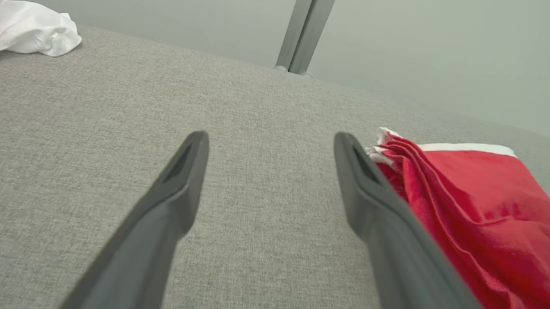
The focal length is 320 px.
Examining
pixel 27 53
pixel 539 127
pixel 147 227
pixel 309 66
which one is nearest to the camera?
pixel 147 227

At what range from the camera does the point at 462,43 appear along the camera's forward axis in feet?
2.309

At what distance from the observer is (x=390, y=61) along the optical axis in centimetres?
72.2

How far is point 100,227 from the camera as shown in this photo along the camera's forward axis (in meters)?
0.174

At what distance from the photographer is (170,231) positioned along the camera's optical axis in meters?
0.076

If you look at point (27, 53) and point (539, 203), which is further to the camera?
point (27, 53)

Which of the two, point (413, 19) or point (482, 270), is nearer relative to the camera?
point (482, 270)

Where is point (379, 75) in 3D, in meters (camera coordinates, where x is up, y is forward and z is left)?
(0.190, 0.746, -0.252)

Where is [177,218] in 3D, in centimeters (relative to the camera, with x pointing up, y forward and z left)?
(-1.6, 7.9, 2.4)

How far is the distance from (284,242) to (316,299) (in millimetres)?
37

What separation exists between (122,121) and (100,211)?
84mm

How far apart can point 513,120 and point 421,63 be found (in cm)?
36.6

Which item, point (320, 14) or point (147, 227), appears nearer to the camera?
point (147, 227)

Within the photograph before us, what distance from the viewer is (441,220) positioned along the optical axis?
0.662 feet

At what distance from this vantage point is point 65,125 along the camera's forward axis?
217 mm

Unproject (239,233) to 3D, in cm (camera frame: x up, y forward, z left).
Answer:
(-4.9, 19.8, 2.2)

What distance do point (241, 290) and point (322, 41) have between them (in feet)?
2.004

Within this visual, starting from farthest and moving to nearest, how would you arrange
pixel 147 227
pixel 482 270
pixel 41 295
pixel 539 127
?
1. pixel 539 127
2. pixel 482 270
3. pixel 41 295
4. pixel 147 227

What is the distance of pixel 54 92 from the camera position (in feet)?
0.785

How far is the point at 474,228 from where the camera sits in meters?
0.190

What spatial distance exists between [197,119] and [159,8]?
454 mm

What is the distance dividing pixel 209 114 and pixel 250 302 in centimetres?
16.0

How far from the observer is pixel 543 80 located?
79.2cm
